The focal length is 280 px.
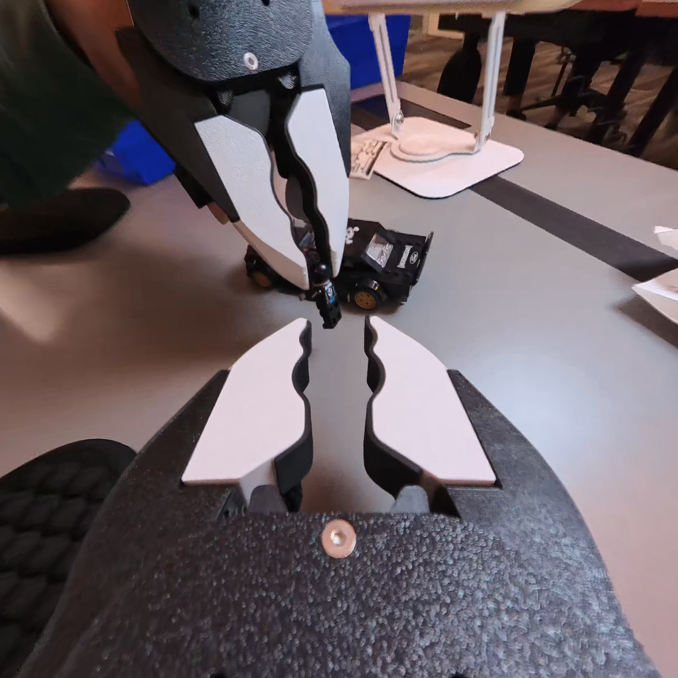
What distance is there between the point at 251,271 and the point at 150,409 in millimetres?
137

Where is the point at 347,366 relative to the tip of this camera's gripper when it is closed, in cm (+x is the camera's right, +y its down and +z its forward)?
(0.6, 2.8, 6.2)

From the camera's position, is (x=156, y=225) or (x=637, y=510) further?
(x=156, y=225)

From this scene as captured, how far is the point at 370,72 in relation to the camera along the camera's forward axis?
61.3 cm

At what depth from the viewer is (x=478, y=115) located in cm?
46.5

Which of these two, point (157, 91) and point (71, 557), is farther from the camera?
point (71, 557)

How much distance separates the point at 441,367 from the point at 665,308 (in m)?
0.210

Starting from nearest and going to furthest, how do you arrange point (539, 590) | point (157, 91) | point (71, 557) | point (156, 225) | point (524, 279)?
point (539, 590) < point (157, 91) < point (71, 557) < point (524, 279) < point (156, 225)

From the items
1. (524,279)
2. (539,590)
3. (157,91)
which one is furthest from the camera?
(524,279)

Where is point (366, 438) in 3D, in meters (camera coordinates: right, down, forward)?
(0.007, 0.027, 0.076)

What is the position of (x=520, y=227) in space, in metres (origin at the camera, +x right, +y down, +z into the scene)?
(0.181, -0.111, 0.283)

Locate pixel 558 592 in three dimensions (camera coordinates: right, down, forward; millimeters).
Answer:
(36, 41, 46)

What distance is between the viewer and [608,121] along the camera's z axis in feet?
4.652

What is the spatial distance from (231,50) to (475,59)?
270.6cm

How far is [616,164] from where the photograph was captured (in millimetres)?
336

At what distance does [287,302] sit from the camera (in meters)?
0.251

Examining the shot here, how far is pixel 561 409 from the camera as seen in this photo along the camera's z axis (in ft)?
0.570

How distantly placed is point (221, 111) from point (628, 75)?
208.5 cm

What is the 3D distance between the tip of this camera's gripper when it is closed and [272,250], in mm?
54

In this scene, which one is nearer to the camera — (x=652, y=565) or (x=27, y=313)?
(x=652, y=565)

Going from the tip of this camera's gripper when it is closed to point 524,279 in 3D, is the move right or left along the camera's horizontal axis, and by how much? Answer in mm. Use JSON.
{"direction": "right", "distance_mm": 157}

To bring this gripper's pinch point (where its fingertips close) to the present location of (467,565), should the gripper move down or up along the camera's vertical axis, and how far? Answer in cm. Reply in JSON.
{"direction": "down", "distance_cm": 4.5}

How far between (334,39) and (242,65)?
2.025ft

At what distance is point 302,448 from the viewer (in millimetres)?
71

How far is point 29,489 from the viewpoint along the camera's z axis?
0.155 metres

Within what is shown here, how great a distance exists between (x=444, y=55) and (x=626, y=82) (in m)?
3.028

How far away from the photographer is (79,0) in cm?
12.4
